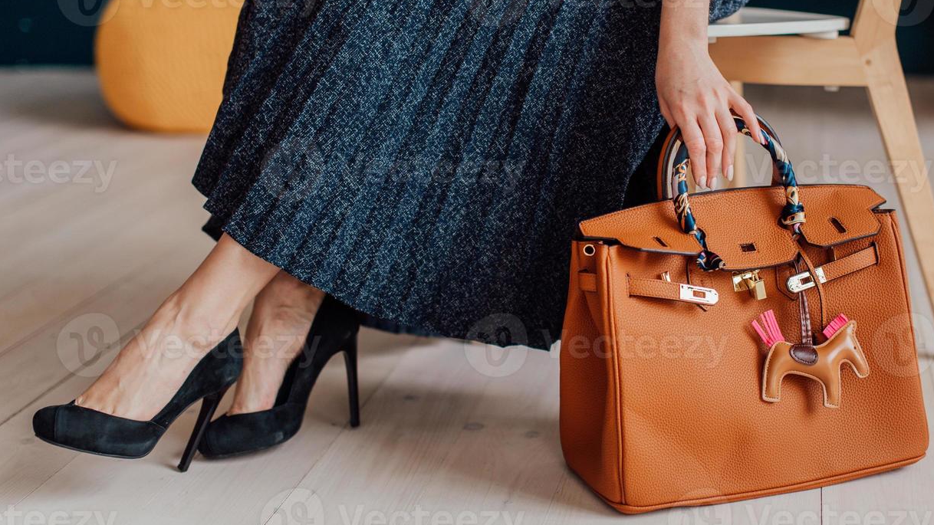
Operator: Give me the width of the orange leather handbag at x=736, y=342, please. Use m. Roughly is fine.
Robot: I'd put it at 0.37 meters.
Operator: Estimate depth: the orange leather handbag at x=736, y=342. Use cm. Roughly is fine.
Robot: It's 157 centimeters away.
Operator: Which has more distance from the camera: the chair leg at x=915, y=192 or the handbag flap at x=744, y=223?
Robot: the chair leg
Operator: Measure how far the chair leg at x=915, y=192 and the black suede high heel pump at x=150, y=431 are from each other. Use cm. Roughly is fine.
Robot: Close to 95 centimeters.
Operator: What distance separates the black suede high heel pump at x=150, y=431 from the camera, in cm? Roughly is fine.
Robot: About 157 centimeters from the camera.
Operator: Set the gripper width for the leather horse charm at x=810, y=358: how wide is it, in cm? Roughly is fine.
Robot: 10 centimeters wide.
